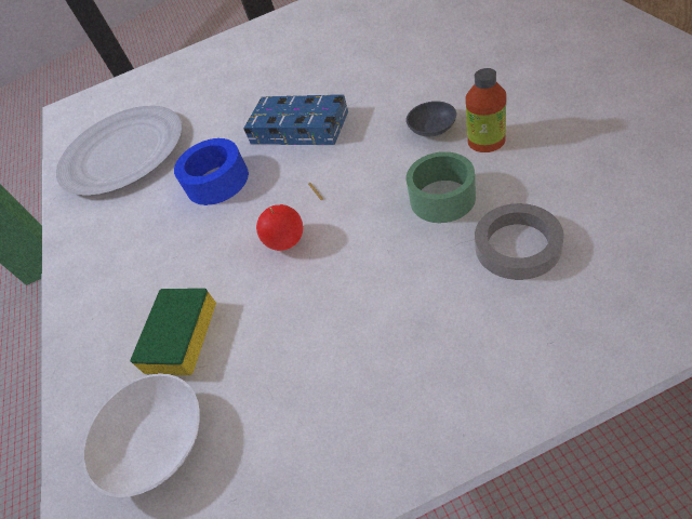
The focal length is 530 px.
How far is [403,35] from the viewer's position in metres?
1.07

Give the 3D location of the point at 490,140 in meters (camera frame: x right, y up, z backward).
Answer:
(0.216, 0.179, -0.790)

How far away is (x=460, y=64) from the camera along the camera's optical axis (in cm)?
96.6

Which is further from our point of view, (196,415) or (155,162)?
(155,162)

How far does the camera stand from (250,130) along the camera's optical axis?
0.93 m

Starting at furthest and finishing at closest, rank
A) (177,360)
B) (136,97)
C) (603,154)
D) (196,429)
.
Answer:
(136,97) > (603,154) > (177,360) > (196,429)

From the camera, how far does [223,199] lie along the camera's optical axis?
0.87 meters

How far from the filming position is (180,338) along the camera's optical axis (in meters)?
0.67

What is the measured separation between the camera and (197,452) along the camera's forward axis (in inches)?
23.98

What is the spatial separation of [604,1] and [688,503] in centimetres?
100.0

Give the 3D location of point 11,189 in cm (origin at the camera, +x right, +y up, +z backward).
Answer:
(-147.6, 30.8, -232.4)

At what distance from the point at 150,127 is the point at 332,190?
0.46 metres

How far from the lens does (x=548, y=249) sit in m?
0.65

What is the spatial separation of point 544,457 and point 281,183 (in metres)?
0.85

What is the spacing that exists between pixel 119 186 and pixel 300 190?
0.34 meters

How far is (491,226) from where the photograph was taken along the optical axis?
695 mm

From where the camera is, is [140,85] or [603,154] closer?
[603,154]
